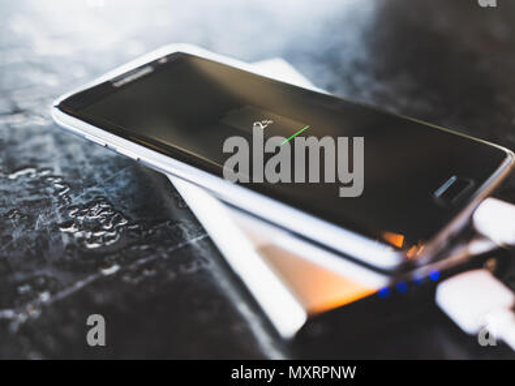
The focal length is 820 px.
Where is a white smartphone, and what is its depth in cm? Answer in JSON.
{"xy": [291, 154], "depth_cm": 23.9}
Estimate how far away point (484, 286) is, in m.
0.21
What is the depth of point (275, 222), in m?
0.22
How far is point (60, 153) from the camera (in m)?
0.27
